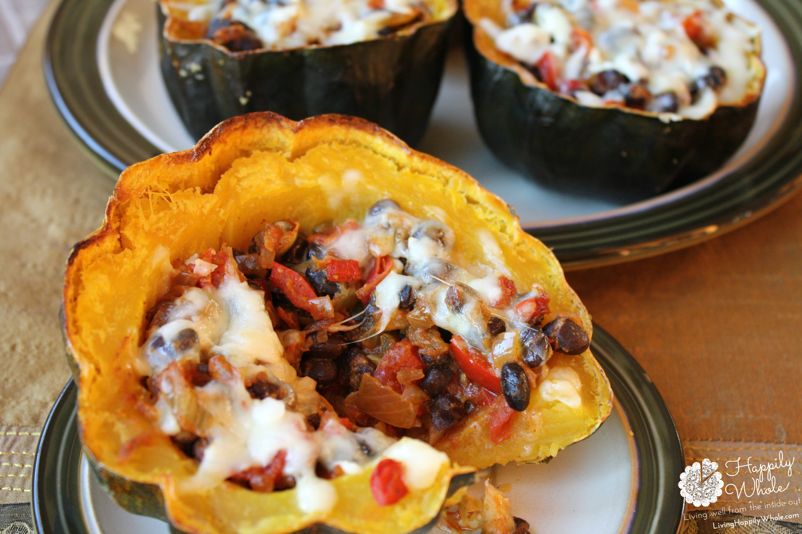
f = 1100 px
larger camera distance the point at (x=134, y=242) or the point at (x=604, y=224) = point at (x=604, y=224)
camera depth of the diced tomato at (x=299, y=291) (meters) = 0.264
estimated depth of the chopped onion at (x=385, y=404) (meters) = 0.255
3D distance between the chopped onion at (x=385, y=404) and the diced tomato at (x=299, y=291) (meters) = 0.034
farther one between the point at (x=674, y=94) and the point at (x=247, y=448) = point at (x=674, y=94)
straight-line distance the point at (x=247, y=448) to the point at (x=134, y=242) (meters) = 0.056
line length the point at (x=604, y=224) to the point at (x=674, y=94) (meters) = 0.051
